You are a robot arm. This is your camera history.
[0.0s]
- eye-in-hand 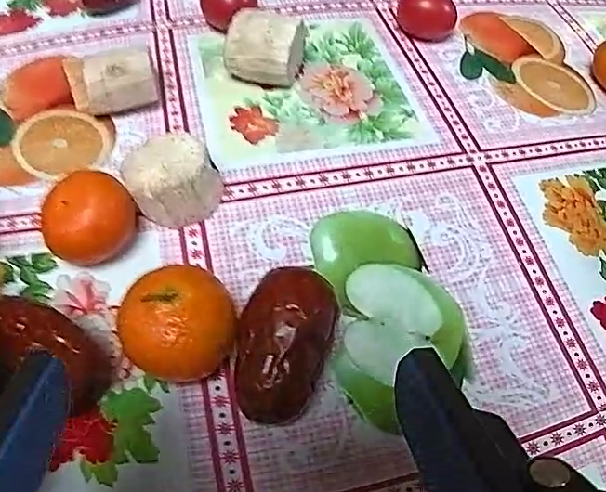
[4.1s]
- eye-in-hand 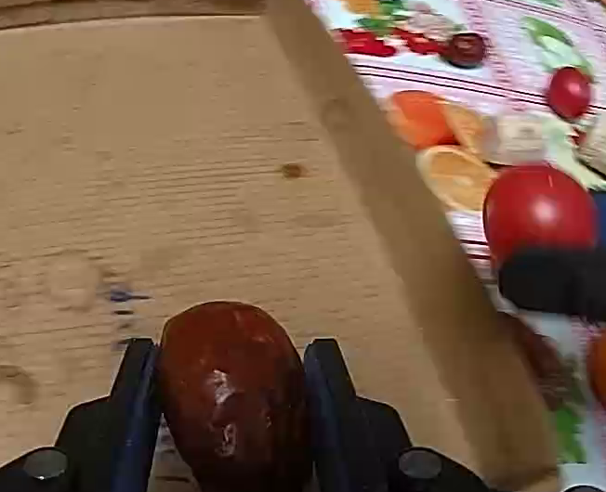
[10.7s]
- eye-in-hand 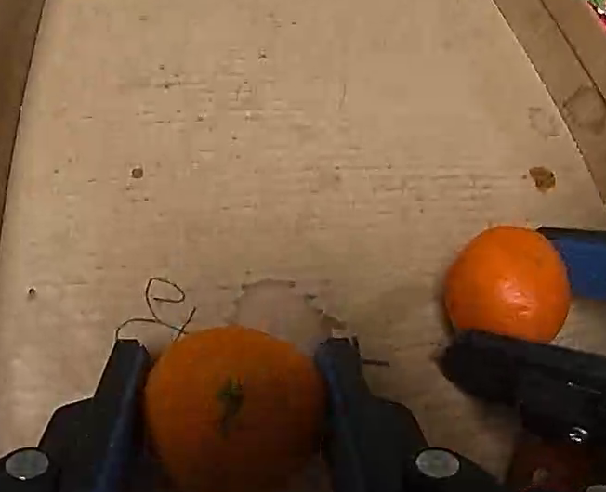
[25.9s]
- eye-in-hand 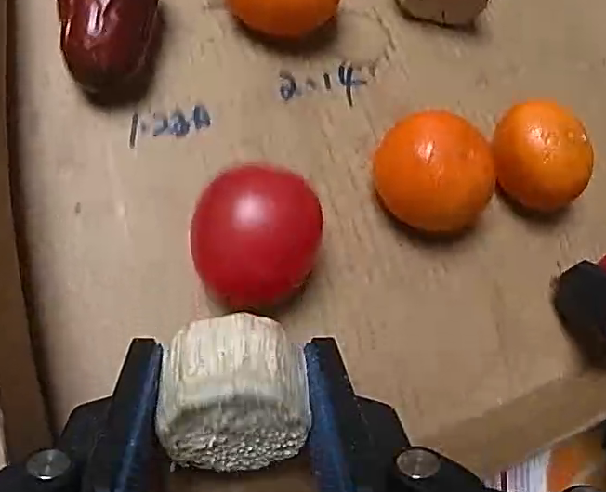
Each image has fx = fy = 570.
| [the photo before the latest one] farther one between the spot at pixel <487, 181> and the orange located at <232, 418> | the spot at pixel <487, 181> |
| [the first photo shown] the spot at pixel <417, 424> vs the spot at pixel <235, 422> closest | the spot at pixel <417, 424> |
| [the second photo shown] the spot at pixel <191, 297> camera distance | 19.7cm |
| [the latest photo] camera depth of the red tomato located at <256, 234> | 12.0cm |
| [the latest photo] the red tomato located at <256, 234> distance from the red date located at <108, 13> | 7.1cm |
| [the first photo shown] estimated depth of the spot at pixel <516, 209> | 22.5cm |
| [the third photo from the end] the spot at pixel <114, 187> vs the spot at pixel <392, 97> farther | the spot at pixel <392, 97> |
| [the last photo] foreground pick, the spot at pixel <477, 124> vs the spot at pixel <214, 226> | the spot at pixel <214, 226> |
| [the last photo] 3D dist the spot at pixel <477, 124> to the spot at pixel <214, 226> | 10.2cm |
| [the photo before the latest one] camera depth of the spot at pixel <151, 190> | 15.2cm |
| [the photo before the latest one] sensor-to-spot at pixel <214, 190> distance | 15.5cm |
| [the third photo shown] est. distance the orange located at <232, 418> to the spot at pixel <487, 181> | 11.6cm |
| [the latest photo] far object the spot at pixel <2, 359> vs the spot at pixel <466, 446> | the spot at pixel <466, 446> |
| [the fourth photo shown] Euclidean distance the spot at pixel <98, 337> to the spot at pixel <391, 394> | 7.5cm |
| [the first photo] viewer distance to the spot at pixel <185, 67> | 26.1cm |
